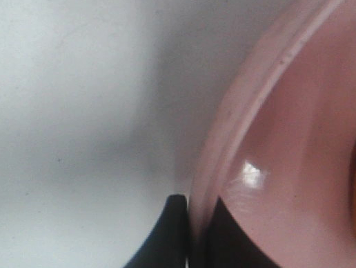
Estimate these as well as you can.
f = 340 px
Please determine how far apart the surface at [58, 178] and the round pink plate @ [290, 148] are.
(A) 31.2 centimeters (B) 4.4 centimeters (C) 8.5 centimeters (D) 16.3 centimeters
(C)
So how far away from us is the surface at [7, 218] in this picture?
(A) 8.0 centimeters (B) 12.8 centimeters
(B)
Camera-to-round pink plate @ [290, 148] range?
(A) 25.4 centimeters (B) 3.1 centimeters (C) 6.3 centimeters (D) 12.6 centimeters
(D)
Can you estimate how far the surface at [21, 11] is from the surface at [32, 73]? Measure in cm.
1.8 centimeters
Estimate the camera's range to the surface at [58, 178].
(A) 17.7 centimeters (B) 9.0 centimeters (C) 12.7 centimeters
(C)
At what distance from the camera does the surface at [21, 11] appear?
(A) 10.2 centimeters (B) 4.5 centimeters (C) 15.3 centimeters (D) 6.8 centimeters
(A)
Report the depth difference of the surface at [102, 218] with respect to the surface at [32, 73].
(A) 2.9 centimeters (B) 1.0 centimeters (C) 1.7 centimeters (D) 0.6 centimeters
(A)
